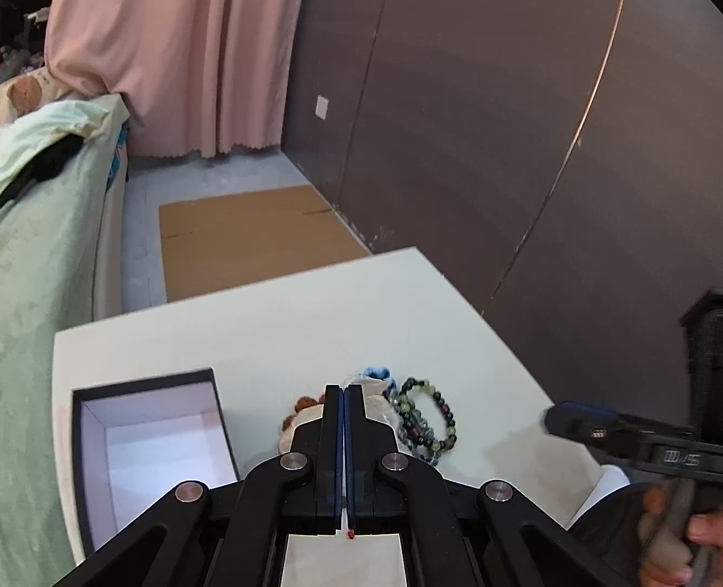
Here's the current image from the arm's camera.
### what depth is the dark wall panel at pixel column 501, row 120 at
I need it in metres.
0.631 m

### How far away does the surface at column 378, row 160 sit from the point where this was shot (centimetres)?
104.7 cm

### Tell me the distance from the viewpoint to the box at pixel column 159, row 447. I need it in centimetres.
19.6 cm

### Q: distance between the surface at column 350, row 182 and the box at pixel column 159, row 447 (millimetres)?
1154 mm

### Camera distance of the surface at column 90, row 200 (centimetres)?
47.7 cm

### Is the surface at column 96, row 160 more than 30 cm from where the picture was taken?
yep

